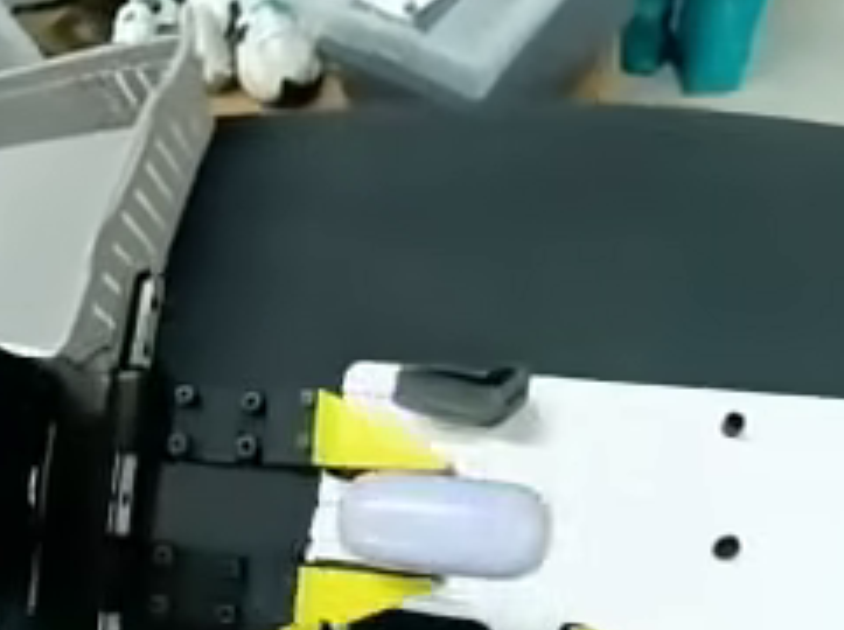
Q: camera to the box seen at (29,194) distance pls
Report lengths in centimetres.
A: 53.1 centimetres or so.
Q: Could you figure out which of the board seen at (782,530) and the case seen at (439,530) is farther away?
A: Farther: the board
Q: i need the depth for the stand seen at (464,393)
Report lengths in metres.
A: Around 0.347 metres.
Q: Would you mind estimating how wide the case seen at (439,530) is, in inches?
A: roughly 0.9 inches
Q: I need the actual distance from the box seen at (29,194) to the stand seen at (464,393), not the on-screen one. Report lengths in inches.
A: About 16.7 inches apart.
